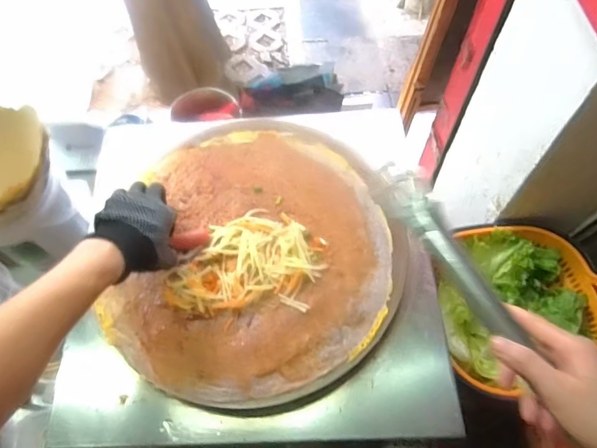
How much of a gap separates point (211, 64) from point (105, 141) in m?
1.770

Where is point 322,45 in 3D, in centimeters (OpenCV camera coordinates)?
(13.9, -103.7, 264.2)

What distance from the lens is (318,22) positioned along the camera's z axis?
2728mm

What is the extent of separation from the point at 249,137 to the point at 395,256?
10.58 inches

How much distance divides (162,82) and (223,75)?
329 millimetres

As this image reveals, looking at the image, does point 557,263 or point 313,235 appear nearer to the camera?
point 313,235

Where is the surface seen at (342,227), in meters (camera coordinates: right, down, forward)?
(0.056, 0.005, 0.580)

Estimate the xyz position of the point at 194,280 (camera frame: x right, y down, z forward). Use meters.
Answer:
(-0.126, 0.068, 0.542)

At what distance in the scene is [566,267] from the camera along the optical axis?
2.346 feet

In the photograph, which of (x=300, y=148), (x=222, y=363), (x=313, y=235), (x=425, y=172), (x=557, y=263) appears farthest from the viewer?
(x=425, y=172)

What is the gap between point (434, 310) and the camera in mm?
562

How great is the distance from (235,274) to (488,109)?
48.2cm

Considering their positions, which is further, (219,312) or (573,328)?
(573,328)

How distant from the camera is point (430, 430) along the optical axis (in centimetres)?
49.8

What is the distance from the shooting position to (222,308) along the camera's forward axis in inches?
20.76

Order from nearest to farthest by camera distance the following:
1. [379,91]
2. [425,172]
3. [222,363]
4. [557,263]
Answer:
[222,363] < [557,263] < [425,172] < [379,91]

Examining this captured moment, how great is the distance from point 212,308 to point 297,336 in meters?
0.105

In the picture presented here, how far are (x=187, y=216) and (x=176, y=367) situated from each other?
197mm

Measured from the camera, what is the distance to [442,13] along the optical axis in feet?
2.710

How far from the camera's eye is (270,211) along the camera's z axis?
1.956ft

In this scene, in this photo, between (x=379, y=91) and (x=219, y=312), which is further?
(x=379, y=91)

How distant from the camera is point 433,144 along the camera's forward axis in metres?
1.060

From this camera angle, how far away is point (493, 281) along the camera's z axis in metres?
0.707
